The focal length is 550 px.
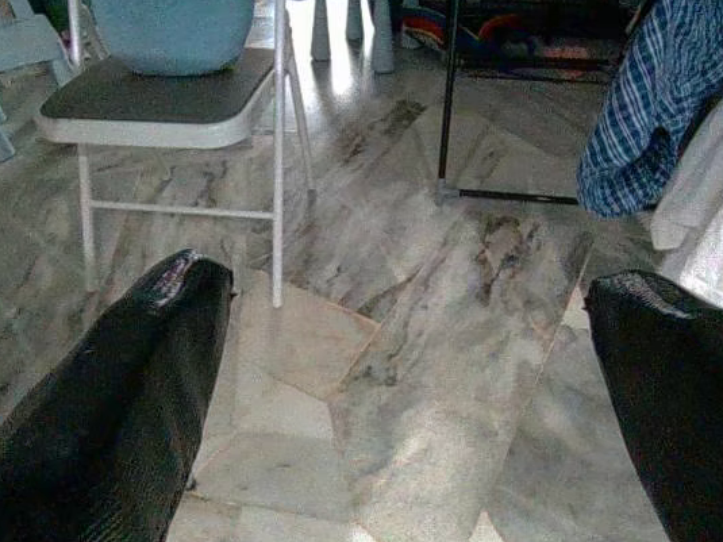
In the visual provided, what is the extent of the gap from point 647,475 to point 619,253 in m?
1.218

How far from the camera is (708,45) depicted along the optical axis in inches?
25.57

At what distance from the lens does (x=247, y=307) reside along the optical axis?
1100 mm

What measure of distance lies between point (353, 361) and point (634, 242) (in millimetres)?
690

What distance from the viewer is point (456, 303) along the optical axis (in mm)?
1094

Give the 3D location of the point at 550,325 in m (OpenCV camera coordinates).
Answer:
(0.359, 0.103, 1.046)

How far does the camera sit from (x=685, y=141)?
75.1 centimetres

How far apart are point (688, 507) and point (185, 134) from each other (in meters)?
0.864

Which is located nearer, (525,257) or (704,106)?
(704,106)

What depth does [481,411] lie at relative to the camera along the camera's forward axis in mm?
915

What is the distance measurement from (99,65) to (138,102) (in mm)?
194

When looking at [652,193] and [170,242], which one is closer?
[652,193]

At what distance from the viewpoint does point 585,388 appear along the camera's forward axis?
942 mm

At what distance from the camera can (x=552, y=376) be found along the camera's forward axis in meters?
0.962

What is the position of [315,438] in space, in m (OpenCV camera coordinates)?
(-0.074, 0.270, 0.892)

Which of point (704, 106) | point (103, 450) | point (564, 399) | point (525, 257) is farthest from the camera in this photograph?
point (525, 257)

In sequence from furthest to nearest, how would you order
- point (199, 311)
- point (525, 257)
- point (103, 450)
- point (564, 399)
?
point (525, 257) > point (564, 399) > point (199, 311) > point (103, 450)

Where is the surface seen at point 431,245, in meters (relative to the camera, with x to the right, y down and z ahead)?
(0.156, -0.057, 1.222)

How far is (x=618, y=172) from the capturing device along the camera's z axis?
0.822m

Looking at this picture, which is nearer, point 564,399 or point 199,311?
point 199,311

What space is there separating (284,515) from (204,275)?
812 mm

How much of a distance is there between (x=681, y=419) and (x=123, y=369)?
0.072m

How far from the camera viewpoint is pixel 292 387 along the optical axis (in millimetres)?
963
